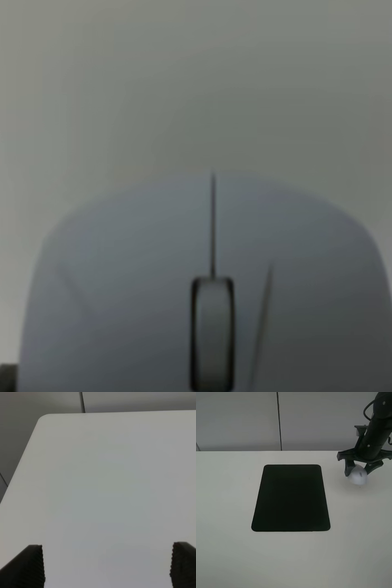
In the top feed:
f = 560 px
Is the distance from the camera to the mouse located at <210, 342> smaller than the distance from the camera to the spot at <278, 136>?
=> yes
Find the depth of the spot at <350, 58>.
=> 15.8 cm
Please give distance of the mouse located at <210, 342> from the spot at <100, 161>.
=> 9.0 cm
I'd like the distance from the camera to the spot at <100, 161>.
=> 16.3 cm
Distance of the spot at <62, 70> from the lens?
=> 15.8 cm
